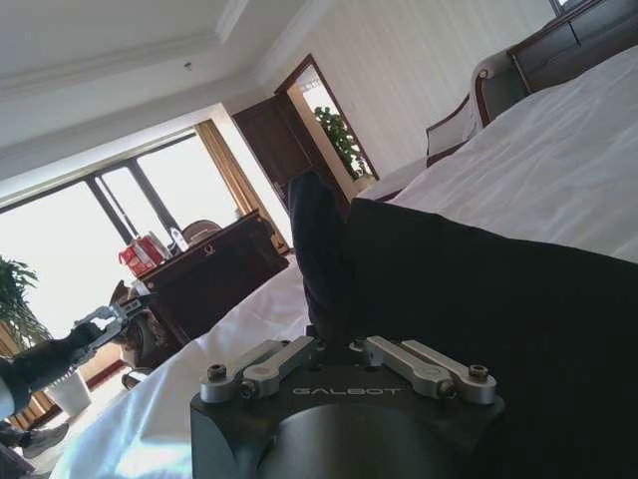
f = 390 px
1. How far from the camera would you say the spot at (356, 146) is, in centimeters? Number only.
513.3
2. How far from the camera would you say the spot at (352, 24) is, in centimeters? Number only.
395.7
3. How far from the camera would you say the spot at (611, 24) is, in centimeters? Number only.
230.8
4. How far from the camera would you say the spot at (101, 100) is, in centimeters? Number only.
377.6
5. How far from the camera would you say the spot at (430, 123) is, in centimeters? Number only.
392.0
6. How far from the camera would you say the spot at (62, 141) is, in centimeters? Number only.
390.2
